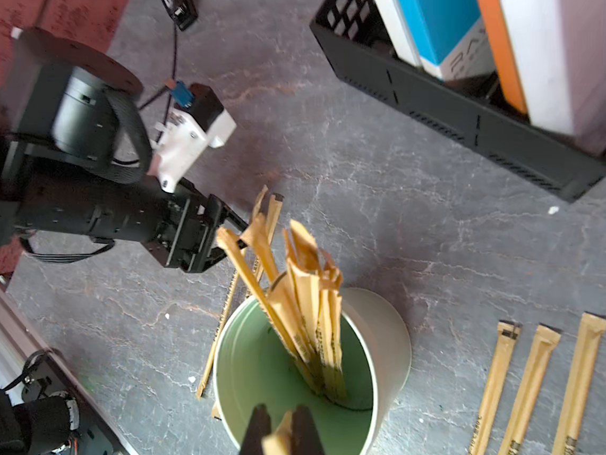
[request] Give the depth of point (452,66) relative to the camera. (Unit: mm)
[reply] 268 mm.
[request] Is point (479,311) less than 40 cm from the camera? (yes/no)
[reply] Yes.
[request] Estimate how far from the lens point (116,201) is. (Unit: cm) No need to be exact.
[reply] 27 cm.
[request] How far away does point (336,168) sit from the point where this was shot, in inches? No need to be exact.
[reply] 15 in.
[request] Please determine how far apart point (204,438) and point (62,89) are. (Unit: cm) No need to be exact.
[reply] 36 cm.
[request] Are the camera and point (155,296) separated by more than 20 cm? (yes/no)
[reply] Yes.
